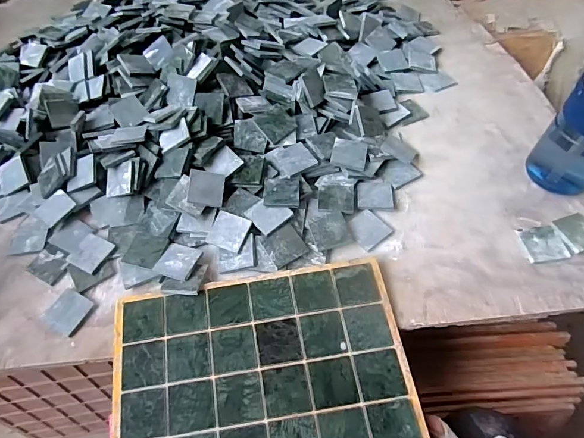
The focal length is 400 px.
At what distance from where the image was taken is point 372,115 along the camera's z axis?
625 mm

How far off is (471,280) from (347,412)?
0.217 m

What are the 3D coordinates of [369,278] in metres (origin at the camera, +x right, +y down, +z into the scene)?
(0.094, 0.073, 0.491)

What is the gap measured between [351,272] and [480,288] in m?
0.152

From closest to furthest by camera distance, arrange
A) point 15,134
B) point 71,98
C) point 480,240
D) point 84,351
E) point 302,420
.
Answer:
1. point 302,420
2. point 84,351
3. point 480,240
4. point 15,134
5. point 71,98

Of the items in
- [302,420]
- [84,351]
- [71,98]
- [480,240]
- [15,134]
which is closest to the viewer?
[302,420]

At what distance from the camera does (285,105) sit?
2.061ft

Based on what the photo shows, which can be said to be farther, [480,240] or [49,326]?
[480,240]

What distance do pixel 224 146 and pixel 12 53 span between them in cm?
50.3

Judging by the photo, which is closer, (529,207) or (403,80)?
(529,207)

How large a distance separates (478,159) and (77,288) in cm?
59.3

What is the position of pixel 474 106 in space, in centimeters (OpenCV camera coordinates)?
(29.9, -18.5, 67.2)

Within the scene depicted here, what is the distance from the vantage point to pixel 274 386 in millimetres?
436

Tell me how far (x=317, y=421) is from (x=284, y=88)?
46.8 cm

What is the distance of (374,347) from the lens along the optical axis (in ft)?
1.483

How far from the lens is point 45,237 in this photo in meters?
0.538

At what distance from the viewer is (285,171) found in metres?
0.572

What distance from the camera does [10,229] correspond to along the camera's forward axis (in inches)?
21.22

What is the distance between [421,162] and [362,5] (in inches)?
16.14

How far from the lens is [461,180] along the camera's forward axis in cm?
59.0

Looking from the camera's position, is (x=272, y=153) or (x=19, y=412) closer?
(x=272, y=153)

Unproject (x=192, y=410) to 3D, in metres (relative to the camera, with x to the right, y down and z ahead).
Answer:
(-0.108, 0.209, 0.426)

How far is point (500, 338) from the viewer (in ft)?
1.897
